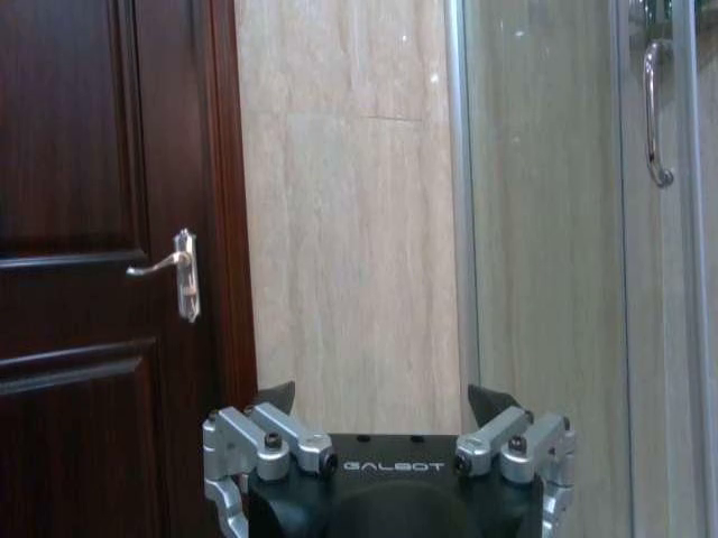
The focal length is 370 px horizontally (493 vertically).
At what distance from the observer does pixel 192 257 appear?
0.75 meters

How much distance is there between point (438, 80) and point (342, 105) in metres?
0.25

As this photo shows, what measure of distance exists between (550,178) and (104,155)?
0.85 m

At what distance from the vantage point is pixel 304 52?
75.5cm

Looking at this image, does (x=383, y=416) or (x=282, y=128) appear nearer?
(x=282, y=128)

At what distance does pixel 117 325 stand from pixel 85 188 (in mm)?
204

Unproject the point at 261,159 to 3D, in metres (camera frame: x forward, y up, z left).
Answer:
(0.723, 0.170, 0.198)

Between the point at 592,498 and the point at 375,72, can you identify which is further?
the point at 375,72

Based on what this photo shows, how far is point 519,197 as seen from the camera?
75.2 cm

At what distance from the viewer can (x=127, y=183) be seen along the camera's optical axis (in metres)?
0.72

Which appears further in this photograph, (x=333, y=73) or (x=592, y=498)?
(x=333, y=73)

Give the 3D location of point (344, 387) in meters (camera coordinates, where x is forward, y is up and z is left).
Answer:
(0.778, -0.181, 0.036)

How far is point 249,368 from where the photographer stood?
0.69 metres

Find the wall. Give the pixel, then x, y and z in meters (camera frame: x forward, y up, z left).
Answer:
[383,399], at (0.811, -0.209, -0.047)

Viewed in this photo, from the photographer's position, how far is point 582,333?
626 millimetres

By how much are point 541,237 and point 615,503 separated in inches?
14.14

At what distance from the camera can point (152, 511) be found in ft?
2.42

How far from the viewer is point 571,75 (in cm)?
63.5
